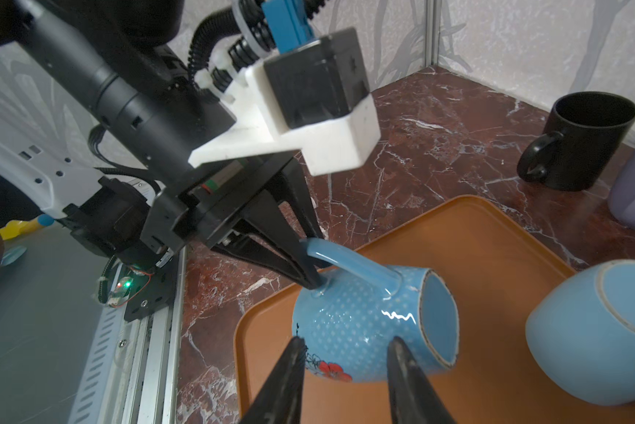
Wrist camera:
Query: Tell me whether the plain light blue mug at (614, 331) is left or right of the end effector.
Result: right
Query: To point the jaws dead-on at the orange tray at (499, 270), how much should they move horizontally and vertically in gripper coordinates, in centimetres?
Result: right 19.2 / down 11.2
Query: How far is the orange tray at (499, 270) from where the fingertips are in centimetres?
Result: 27.9
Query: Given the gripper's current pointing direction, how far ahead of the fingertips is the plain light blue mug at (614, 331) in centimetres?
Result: 4.6
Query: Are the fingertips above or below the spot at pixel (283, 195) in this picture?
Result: below
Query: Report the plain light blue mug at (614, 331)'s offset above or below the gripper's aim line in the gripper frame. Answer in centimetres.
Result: down 5.3
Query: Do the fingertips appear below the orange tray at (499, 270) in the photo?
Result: yes
